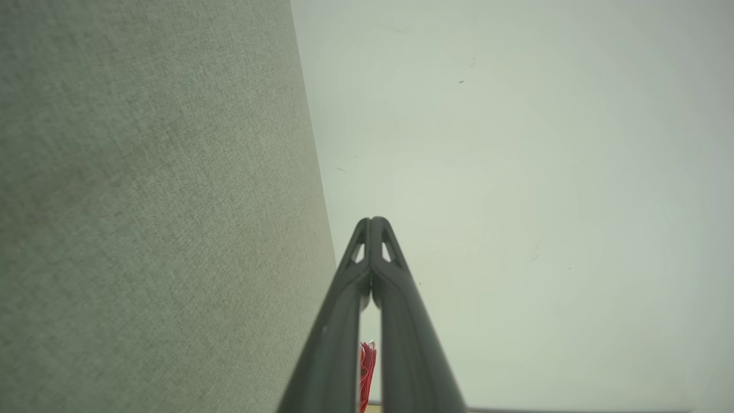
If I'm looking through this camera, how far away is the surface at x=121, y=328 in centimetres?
About 13.2 cm

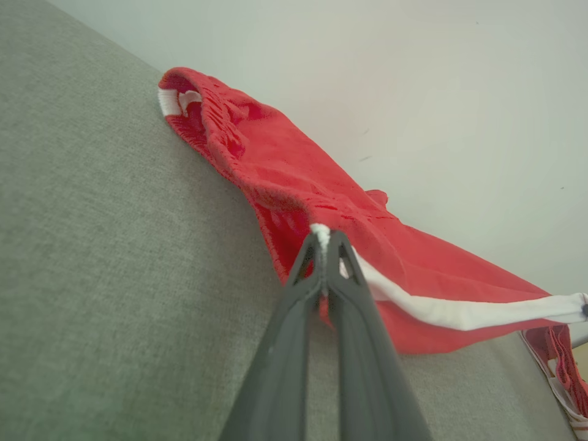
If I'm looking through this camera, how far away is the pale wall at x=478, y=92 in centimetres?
About 43.9 cm

